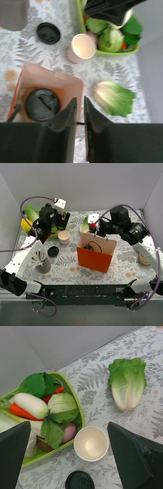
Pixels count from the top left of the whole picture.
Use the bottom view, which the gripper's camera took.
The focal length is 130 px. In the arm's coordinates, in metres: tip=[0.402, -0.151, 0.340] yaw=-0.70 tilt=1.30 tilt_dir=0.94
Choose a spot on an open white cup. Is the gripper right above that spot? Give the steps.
Open white cup: pixel (91, 443)
Going straight down, the gripper lands at: (93, 452)
Offset right in the image ≈ -0.002 m
Offset up in the image ≈ 0.021 m
Image right, in the arm's axes = (cos(yaw), sin(yaw)) = (cos(-0.70), sin(-0.70)) = (0.765, -0.644)
Image up, in the arm's axes = (-sin(yaw), cos(yaw)) = (0.644, 0.765)
Move = offset right · image right + offset up · image up = -0.002 · (0.765, -0.644) + 0.021 · (0.644, 0.765) = (0.012, 0.017) m
New position = tip + move = (0.402, -0.151) + (0.012, 0.017) = (0.414, -0.134) m
Length of the move = √(0.012² + 0.017²) = 0.021 m
Lined up (within 0.02 m)? 0.021 ≥ 0.02, so no
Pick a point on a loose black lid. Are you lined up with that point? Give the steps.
Loose black lid: pixel (79, 481)
Going straight down, the gripper lands at: (93, 452)
Offset right in the image ≈ -0.046 m
Offset up in the image ≈ -0.086 m
Image right, in the arm's axes = (cos(yaw), sin(yaw)) = (cos(-0.70), sin(-0.70)) = (0.765, -0.644)
Image up, in the arm's axes = (-sin(yaw), cos(yaw)) = (0.644, 0.765)
Move = offset right · image right + offset up · image up = -0.046 · (0.765, -0.644) + (-0.086) · (0.644, 0.765) = (-0.091, -0.036) m
New position = tip + move = (0.402, -0.151) + (-0.091, -0.036) = (0.311, -0.187) m
Length of the move = √((-0.091)² + (-0.036)²) = 0.098 m
Lined up (within 0.02 m)? 0.098 ≥ 0.02, so no
